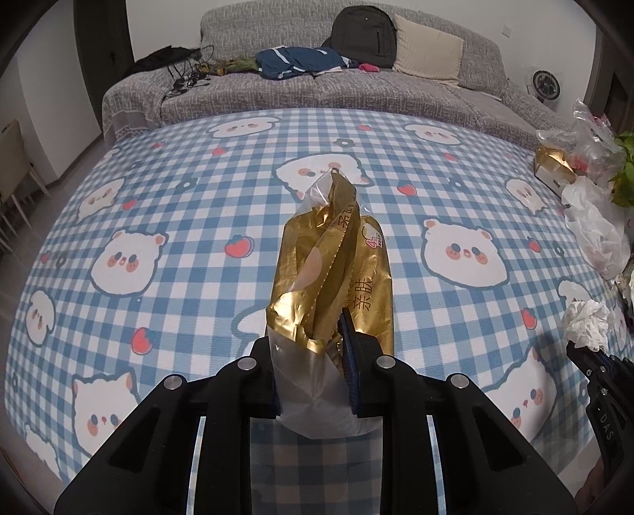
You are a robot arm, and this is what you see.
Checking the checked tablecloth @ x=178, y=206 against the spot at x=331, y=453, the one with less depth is the spot at x=331, y=453.
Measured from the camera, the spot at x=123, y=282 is 178 millimetres away.
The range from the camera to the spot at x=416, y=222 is 224 millimetres.
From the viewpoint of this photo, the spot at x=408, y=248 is 204 millimetres away.
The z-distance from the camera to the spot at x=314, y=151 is 293 millimetres.
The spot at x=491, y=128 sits 708 millimetres from the camera.
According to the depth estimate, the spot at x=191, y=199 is 241 millimetres from the camera.
